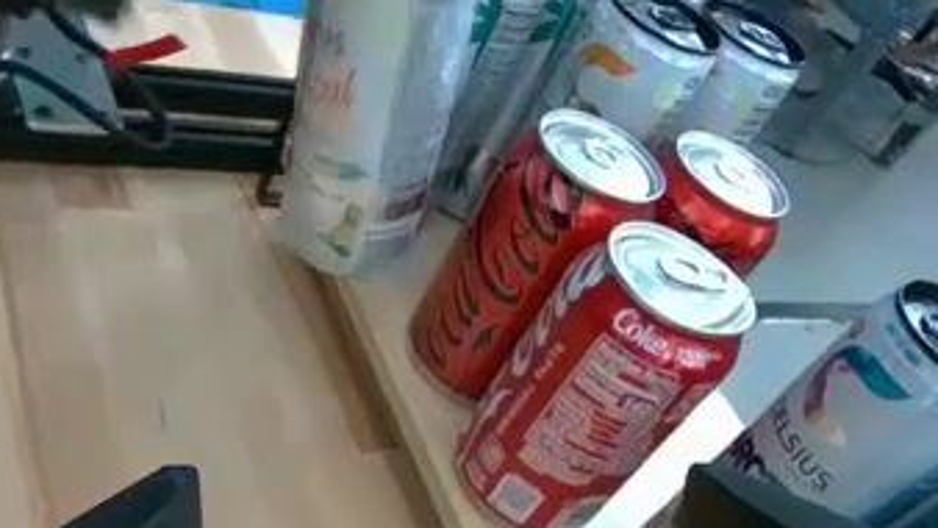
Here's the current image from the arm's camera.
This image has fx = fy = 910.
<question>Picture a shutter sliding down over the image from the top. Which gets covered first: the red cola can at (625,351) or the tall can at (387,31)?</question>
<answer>the tall can</answer>
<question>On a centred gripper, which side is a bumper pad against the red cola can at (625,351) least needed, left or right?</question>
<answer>left</answer>
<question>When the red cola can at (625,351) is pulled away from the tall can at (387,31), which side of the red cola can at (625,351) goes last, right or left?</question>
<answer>left</answer>
